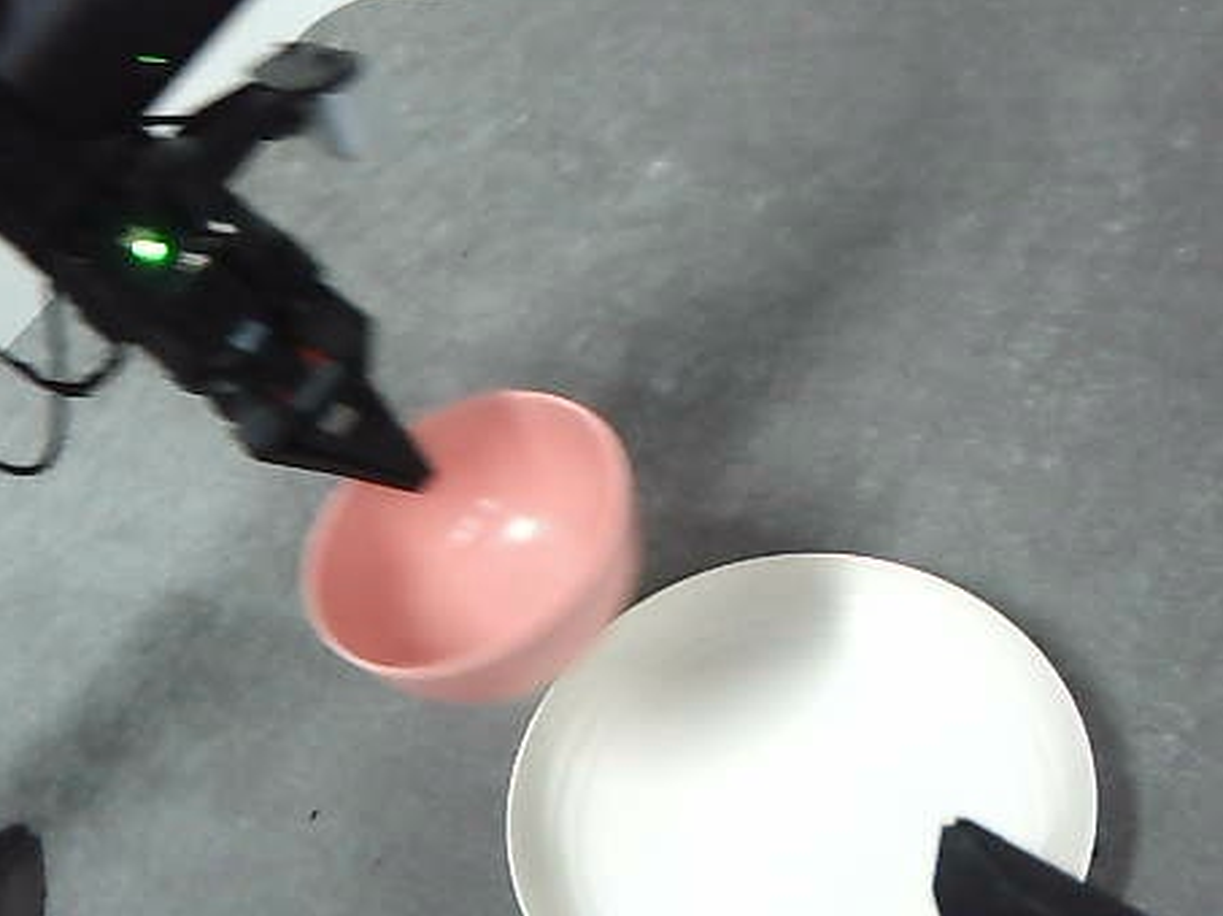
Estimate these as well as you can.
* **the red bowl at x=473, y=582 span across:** 5.0 inches
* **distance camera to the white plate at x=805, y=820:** 17.2 inches
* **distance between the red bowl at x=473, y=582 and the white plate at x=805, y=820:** 6.2 inches
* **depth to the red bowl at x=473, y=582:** 19.6 inches
